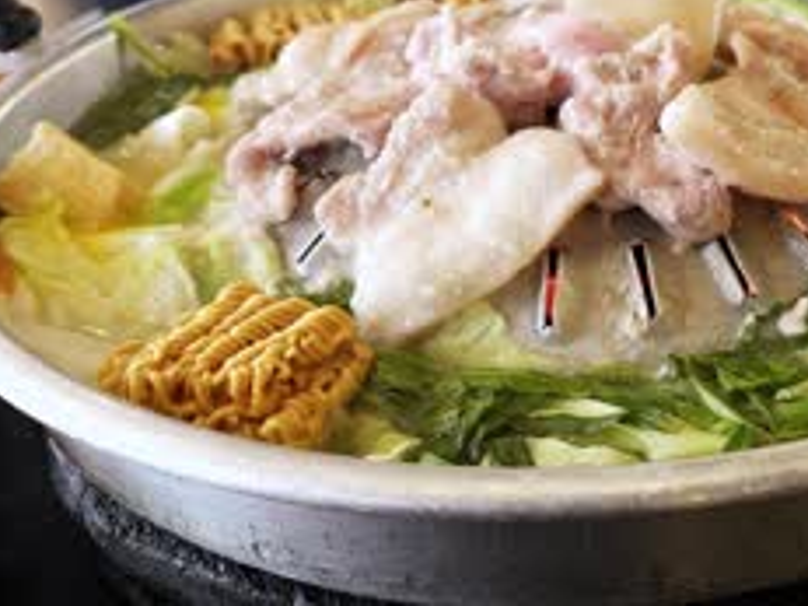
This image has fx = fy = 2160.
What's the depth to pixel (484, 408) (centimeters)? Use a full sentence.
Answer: The photo places pixel (484, 408) at a depth of 49.6 centimetres.
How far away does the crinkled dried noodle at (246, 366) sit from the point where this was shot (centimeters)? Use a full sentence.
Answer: The z-distance from the camera to the crinkled dried noodle at (246, 366) is 47.8 centimetres.
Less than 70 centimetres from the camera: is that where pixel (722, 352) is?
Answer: yes
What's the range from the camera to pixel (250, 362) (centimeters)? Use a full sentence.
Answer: The distance between the lens and pixel (250, 362) is 48.0 centimetres.
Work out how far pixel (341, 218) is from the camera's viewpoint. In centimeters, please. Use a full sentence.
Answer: Pixel (341, 218) sits 53.0 centimetres from the camera.
